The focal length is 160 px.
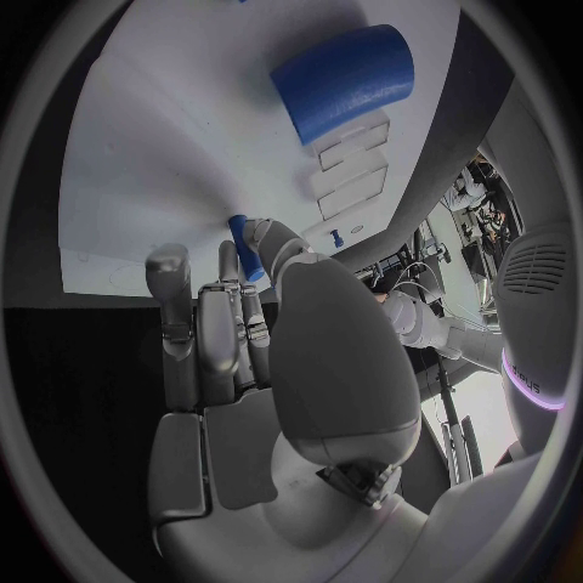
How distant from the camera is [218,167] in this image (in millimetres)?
87

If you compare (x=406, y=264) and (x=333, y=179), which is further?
(x=406, y=264)

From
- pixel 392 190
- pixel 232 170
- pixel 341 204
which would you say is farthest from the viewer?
pixel 392 190

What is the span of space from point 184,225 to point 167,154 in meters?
0.06

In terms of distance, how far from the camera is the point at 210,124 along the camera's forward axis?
0.203ft

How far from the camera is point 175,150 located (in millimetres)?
63

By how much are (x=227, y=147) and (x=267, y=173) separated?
0.120 feet

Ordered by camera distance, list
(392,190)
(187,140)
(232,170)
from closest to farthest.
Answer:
1. (187,140)
2. (232,170)
3. (392,190)

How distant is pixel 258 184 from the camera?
0.374 ft

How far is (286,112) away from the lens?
7.2 cm

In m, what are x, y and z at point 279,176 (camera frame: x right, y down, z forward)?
(-0.007, -0.072, 0.116)

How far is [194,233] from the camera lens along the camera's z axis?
12.9cm

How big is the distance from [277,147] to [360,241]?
11.21 inches

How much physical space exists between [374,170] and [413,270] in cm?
84.4

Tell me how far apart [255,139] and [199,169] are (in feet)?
0.12

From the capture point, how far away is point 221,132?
0.226ft

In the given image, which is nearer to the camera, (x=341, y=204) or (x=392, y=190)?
(x=341, y=204)

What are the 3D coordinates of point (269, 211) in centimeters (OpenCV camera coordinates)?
(-1.9, -6.1, 14.9)

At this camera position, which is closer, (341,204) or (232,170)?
(232,170)

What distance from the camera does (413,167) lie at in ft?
0.46

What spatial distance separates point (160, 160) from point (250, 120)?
0.05m

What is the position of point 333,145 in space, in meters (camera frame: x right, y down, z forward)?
(0.030, -0.077, 0.089)

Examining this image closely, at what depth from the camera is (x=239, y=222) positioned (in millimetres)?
120
